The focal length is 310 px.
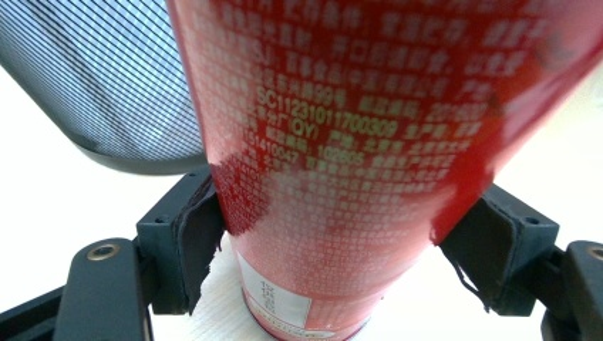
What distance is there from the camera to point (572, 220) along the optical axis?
182 millimetres

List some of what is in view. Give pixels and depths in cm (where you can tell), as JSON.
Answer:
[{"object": "red can", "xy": [356, 176], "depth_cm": 4.7}, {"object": "mesh bin", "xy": [107, 78]}]

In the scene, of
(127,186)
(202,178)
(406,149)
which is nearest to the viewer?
(406,149)

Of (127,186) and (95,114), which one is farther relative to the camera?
(127,186)

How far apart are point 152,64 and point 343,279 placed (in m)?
0.127

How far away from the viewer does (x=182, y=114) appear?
0.166 metres

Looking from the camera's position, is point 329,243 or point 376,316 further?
point 376,316

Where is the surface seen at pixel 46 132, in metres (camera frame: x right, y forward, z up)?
(-0.185, 0.222, 0.028)

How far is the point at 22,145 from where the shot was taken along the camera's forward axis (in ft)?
0.703

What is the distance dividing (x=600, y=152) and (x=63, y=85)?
1.090 ft

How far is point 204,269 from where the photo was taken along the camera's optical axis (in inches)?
3.24

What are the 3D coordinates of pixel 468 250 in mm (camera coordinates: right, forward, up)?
(45, 84, -22)

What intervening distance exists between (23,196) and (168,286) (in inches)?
7.21

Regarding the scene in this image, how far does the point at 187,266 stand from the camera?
0.072 metres

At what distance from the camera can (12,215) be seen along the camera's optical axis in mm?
181

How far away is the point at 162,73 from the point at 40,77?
6.0 cm

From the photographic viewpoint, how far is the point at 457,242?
8.8cm

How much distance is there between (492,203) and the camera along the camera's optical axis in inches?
2.98
